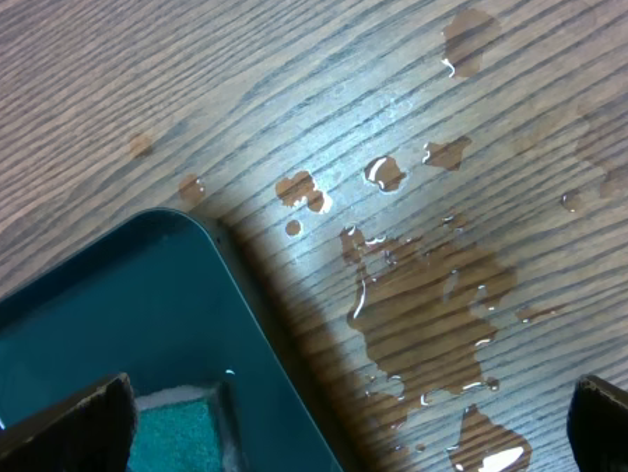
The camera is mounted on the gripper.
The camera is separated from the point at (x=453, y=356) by two hundred thirteen millimetres.
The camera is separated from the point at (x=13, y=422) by two hundred fifty-seven millimetres.
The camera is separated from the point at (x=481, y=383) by two hundred twelve millimetres.
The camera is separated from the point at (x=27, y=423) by seventy-four millimetres.
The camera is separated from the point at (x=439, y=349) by two hundred fourteen millimetres.
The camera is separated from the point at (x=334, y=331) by two hundred twenty-two millimetres.
